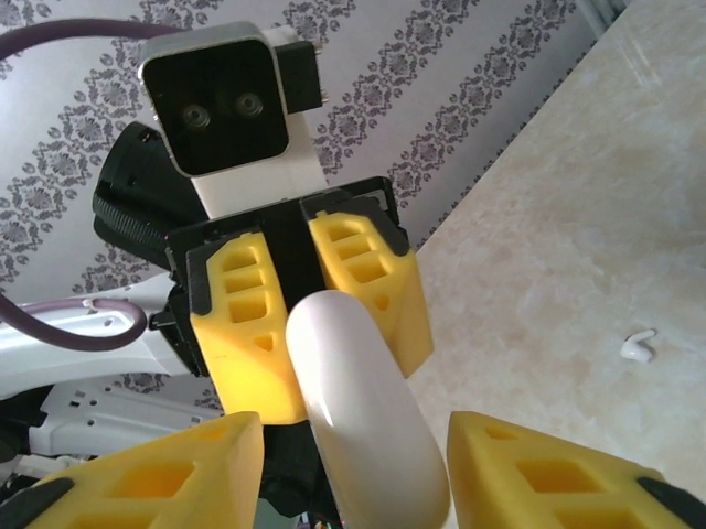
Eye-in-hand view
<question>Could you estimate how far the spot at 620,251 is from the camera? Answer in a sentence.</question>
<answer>By my estimate, the spot at 620,251 is 431 millimetres from the camera.</answer>
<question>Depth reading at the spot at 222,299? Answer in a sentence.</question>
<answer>In this image, the depth of the spot at 222,299 is roughly 122 millimetres.</answer>
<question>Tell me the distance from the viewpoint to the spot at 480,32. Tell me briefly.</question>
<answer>The spot at 480,32 is at a depth of 679 millimetres.</answer>
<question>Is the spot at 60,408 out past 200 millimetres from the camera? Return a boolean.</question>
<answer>True</answer>
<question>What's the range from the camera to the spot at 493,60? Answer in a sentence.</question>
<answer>Seen from the camera, the spot at 493,60 lies at a depth of 701 millimetres.</answer>
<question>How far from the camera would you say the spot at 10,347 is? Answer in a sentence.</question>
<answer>Relative to the camera, the spot at 10,347 sits at a depth of 308 millimetres.</answer>
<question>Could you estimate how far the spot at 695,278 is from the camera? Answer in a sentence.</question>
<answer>The distance from the camera to the spot at 695,278 is 364 millimetres.</answer>
